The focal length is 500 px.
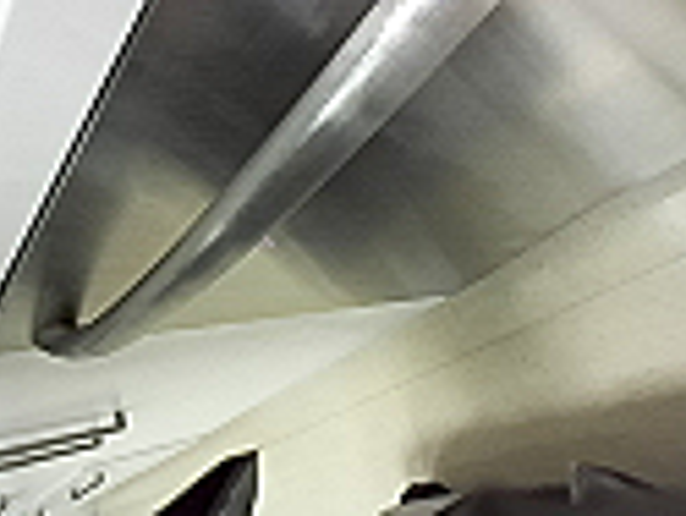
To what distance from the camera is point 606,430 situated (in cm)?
79.9

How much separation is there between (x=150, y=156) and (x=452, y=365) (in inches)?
33.99

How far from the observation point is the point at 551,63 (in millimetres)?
321

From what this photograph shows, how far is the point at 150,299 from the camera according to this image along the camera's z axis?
255mm

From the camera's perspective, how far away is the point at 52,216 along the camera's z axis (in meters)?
0.254

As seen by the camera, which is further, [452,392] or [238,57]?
[452,392]

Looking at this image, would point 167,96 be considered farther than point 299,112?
Yes

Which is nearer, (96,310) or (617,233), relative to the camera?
(96,310)

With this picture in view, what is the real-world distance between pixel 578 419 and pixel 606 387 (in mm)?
75

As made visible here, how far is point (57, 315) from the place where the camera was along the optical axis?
36.0 cm

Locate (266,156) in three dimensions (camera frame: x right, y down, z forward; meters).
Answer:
(-0.029, -0.039, 0.189)

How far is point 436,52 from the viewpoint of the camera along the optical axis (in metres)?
0.171

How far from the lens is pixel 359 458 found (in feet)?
3.860

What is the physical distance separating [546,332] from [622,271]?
163 mm

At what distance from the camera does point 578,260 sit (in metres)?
0.836

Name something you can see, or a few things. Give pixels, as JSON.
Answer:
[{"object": "dishwasher", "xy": [551, 167]}]

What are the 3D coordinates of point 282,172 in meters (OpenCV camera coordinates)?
(-0.023, -0.032, 0.188)

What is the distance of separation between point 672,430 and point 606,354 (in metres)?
0.139
